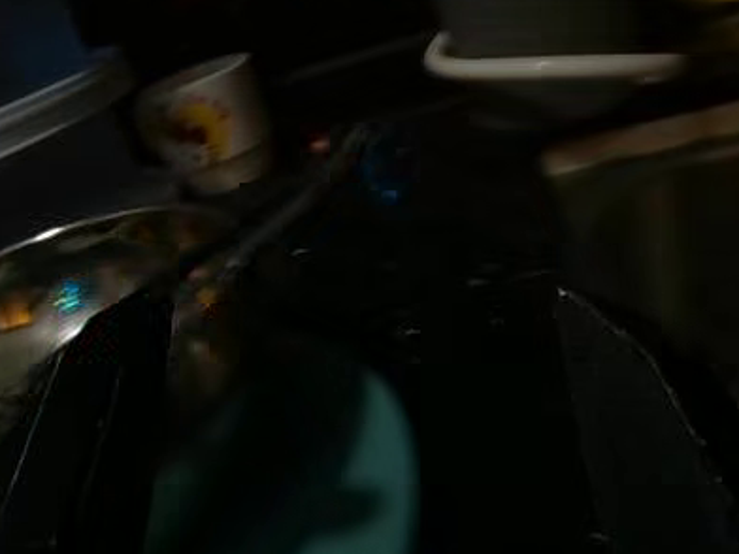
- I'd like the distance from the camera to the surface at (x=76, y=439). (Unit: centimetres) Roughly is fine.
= 7
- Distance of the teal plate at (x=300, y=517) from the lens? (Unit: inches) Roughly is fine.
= 8
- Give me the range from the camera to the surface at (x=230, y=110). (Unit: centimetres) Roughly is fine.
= 51
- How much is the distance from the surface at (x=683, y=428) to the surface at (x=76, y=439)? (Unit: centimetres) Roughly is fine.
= 6
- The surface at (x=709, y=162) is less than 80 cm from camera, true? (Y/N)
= Y
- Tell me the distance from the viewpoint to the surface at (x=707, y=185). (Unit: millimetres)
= 444
